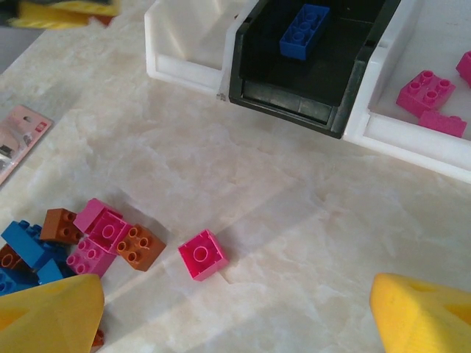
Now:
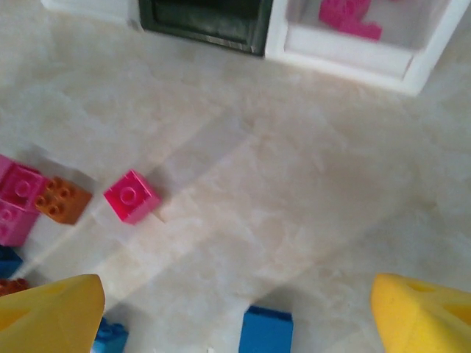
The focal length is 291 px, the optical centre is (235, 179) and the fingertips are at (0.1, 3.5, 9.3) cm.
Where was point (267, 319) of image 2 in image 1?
out of view
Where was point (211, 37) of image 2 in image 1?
[292, 114]
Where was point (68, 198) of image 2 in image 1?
[146, 247]
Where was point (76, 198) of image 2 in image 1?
[152, 248]
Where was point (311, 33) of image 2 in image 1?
[392, 124]
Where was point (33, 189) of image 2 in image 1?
[117, 233]
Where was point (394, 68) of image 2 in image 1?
out of view
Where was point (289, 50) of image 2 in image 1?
[368, 135]
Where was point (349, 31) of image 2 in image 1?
[430, 126]
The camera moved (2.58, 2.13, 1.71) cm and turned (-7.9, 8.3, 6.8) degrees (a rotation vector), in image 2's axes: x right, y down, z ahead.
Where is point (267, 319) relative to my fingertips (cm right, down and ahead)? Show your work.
Same point in image 1: out of view, so can't triangulate
Depth by eye ≈ 18.2 cm
Right of the camera = (x - centre x) × depth / focal length = (267 - 235) × 18.2 / 291 = 2.0 cm
Down from the camera = (y - centre y) × depth / focal length = (319 - 179) × 18.2 / 291 = 8.8 cm
Offset = (right, down, depth) - fingertips = (2.0, 8.8, 18.2) - (0.1, 3.5, 9.3) = (1.9, 5.3, 8.9) cm
Between the fingers? no
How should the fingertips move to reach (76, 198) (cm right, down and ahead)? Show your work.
Same point in image 1: (152, 248)
Lens distortion: small
Corrected for the turn = (152, 248) rotated by (7.9, -8.3, -6.8) degrees = (114, 221)
Shift in x = 114 - 76 = 38 px
Pixels from centre = 114 - 235 = -121 px
Depth = (focal length × move right - pixels from centre × move ahead) / shift = (291 × 2.58 - (-121) × 1.71) / 38 = (750.78 - (-206.91)) / 38 = 957.69 / 38 = 25.2 cm
Right of the camera ≈ -14.0 cm
Down from the camera ≈ 1.7 cm
Offset = (right, down, depth) - fingertips = (-14.0, 1.7, 25.2) - (0.1, 3.5, 9.3) = (-14.1, -1.8, 15.9) cm
Between the fingers? no
